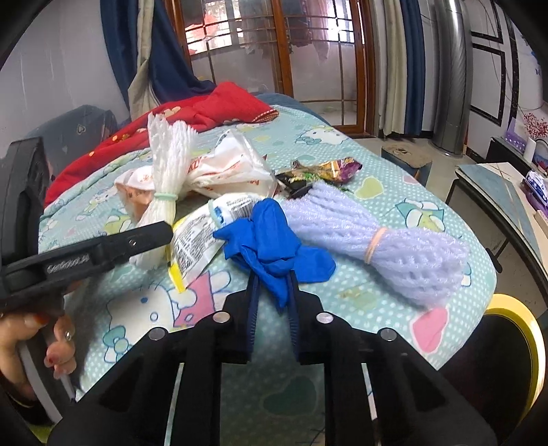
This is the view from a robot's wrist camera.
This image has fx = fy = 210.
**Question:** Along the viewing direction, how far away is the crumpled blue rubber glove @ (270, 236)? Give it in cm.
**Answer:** 12.8 centimetres

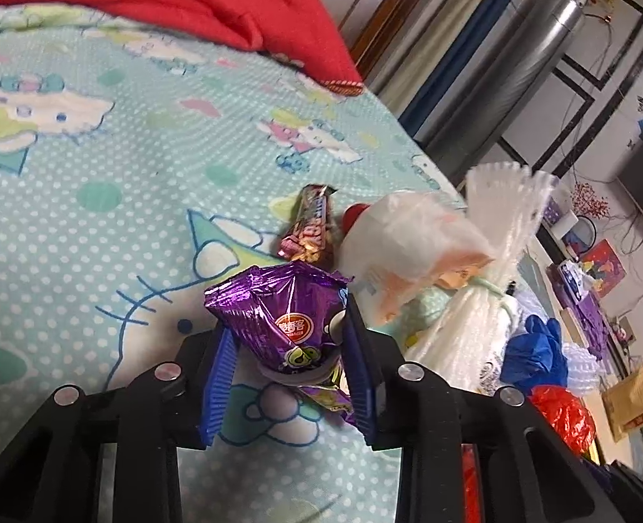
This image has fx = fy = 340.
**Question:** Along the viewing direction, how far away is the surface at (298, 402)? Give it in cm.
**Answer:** 13.4 centimetres

